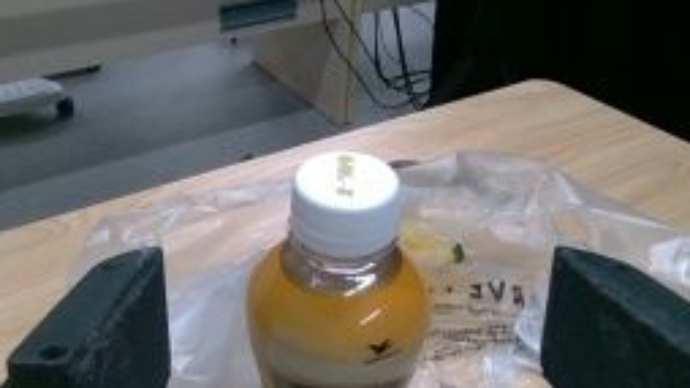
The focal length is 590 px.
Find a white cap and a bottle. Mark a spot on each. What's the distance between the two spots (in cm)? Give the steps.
White cap: at (346, 202), depth ≈ 15.3 cm
Bottle: at (338, 297), depth ≈ 16.5 cm
Difference in the image plane ≈ 2.6 cm
Depth difference = 16.5 - 15.3 = 1.2 cm
Total distance = √(difference in the image plane² + depth difference²) = √(2.6² + 1.2²) = 2.9 cm
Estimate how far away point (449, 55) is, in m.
1.47
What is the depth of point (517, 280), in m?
0.34
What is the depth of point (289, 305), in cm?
17.0
